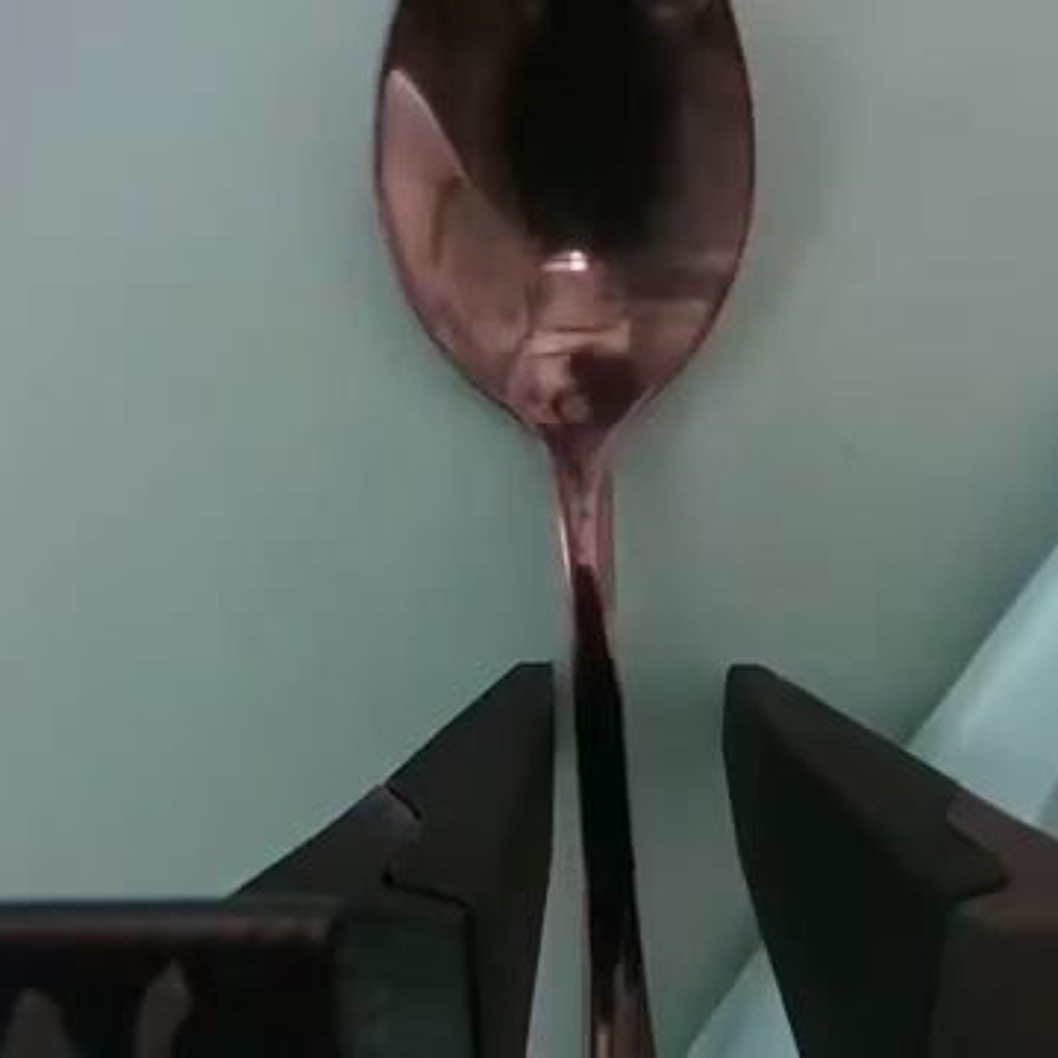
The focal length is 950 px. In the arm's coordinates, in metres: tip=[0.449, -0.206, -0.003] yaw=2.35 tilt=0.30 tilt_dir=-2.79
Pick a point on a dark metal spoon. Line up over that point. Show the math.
Dark metal spoon: at (571, 207)
Where the gripper would land: (642, 703)
Offset right in the picture ~ -0.010 m
Offset up in the picture ~ 0.054 m
Picture right, in the arm's axes = (cos(yaw), sin(yaw)) = (cos(2.35), sin(2.35)) = (-0.703, 0.711)
Picture up, in the arm's axes = (-sin(yaw), cos(yaw)) = (-0.711, -0.703)
Move = offset right * picture right + offset up * picture up = -0.010 * (-0.703, 0.711) + 0.054 * (-0.711, -0.703) = (-0.031, -0.045) m
Target = tip + move = (0.449, -0.206) + (-0.031, -0.045) = (0.418, -0.251) m
Distance to move = sqrt((-0.031)**2 + (-0.045)**2) = 0.055 m
Lined up before the move (within 0.02 m)? 0.055 >= 0.02, so no
